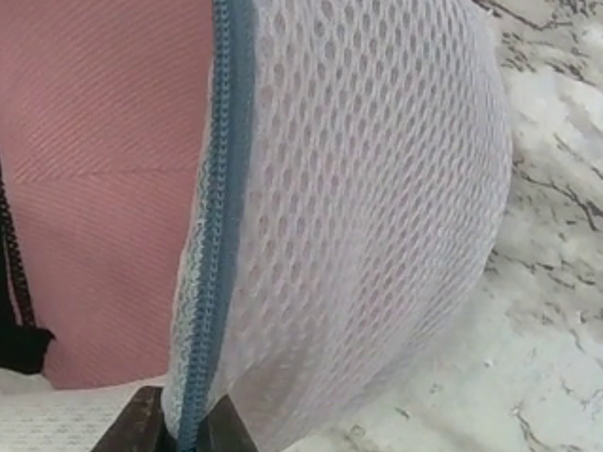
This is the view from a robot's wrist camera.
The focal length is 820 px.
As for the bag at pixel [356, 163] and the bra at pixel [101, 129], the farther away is the bra.
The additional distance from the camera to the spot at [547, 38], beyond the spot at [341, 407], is 55 millimeters.
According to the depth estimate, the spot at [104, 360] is 210 millimeters from the camera.
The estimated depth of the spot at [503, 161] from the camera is 211 millimeters.
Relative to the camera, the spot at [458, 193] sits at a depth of 179 millimeters.
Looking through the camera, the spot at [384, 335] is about 169 millimeters away.
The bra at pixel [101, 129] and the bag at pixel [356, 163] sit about 86 millimeters from each other.
